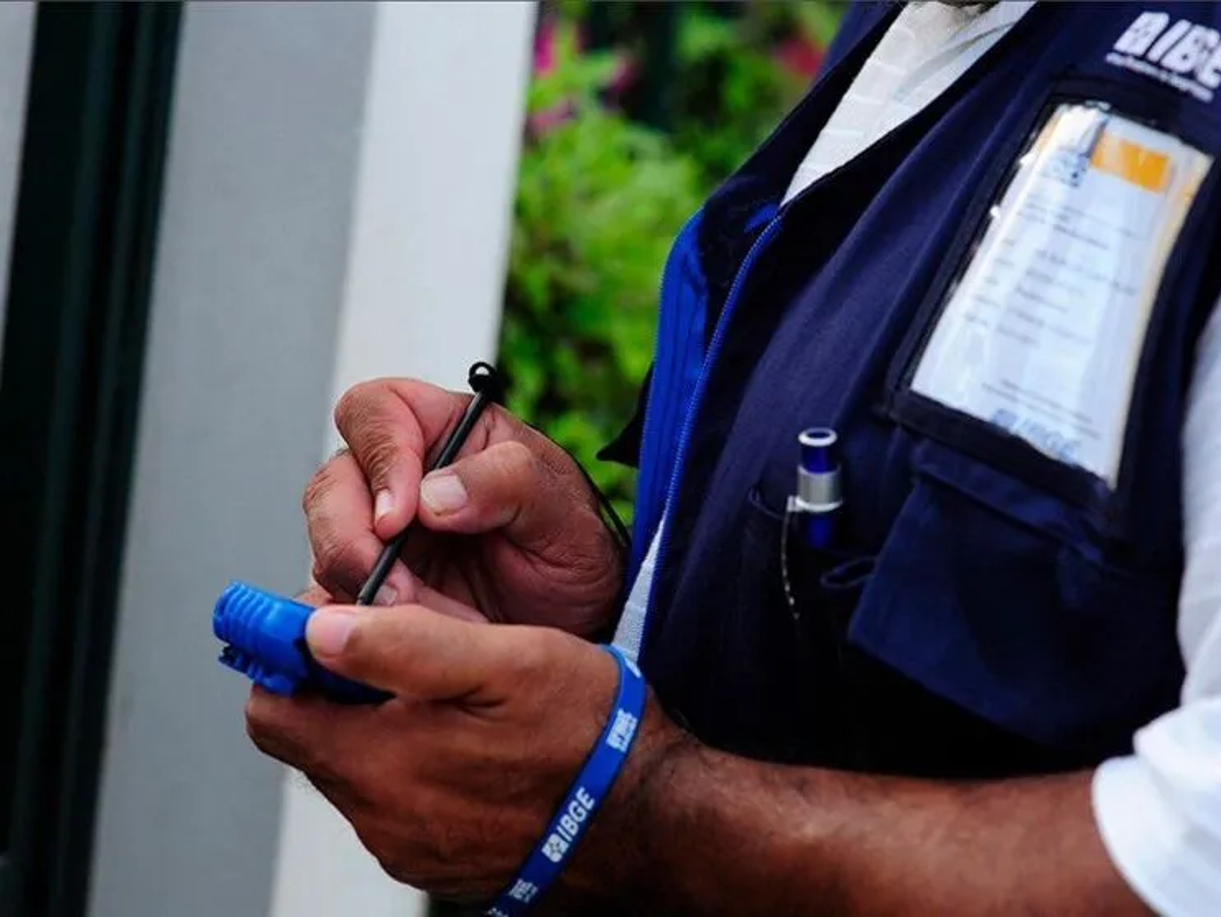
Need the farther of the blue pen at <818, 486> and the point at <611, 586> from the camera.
the point at <611, 586>
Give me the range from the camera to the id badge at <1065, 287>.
approximately 100.8 cm
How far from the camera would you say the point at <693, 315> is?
approximately 121.3 cm
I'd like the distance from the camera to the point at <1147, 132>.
approximately 100.5 cm
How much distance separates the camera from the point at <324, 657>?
approximately 98.4 cm
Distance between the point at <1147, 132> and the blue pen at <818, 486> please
approximately 16.5 cm
